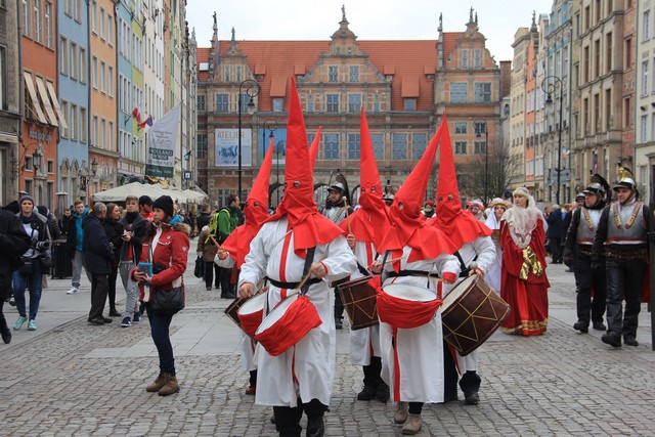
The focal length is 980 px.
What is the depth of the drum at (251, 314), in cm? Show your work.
Endpoints: (265, 291), (243, 331)
Actual size: about 32.6 cm
Size in pixels = sqrt((265 - 243)^2 + (331 - 291)^2) = 46 px
Distance = focal length * actual size / size in pixels = 980 * 32.6 / 46 = 694.5 cm
